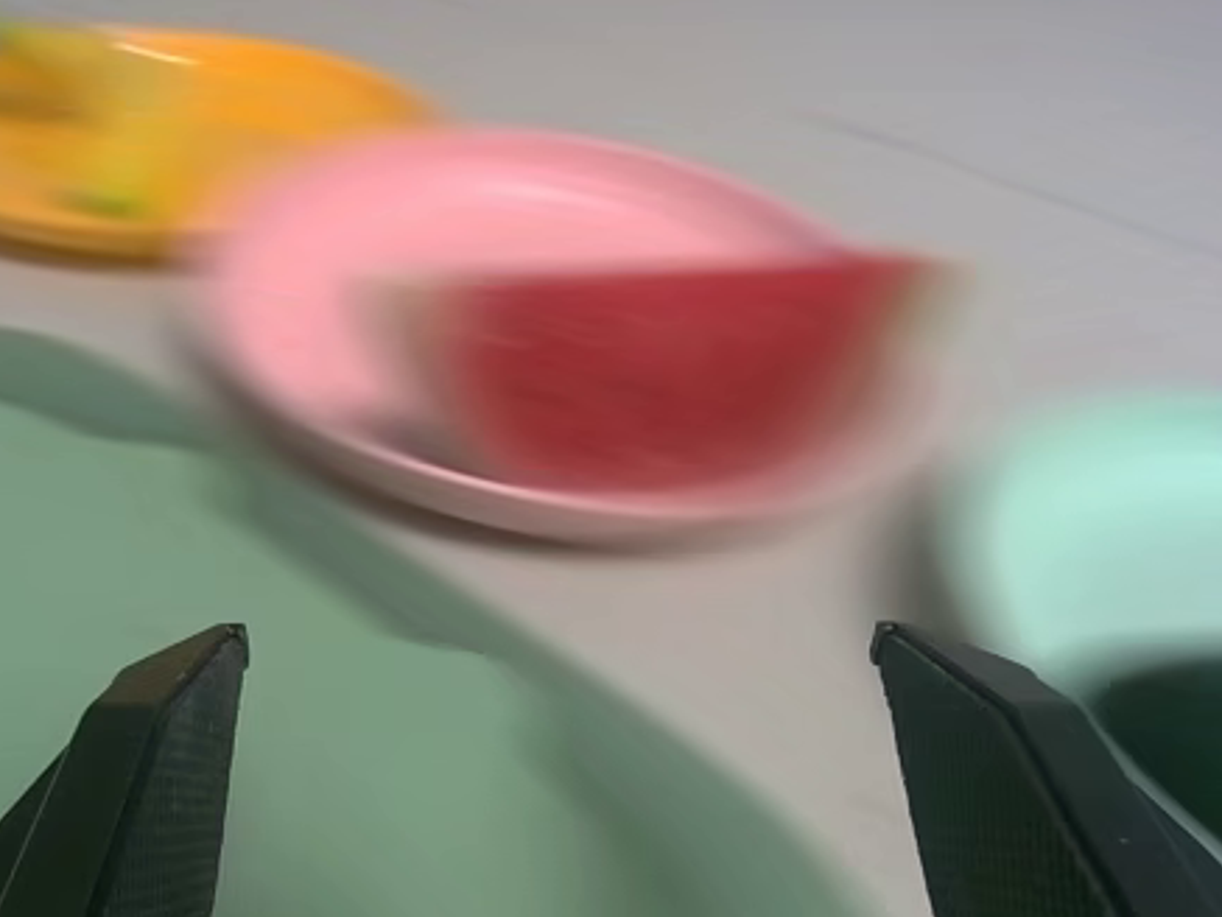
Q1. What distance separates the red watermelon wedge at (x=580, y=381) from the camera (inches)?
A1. 9.9in

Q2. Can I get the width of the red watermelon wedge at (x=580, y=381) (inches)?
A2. 2.0in

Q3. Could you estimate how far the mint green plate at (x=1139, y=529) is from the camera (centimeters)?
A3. 27.9cm

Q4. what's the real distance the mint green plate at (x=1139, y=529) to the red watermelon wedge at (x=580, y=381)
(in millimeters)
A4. 152mm

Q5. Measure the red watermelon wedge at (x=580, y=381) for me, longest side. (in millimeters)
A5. 107mm

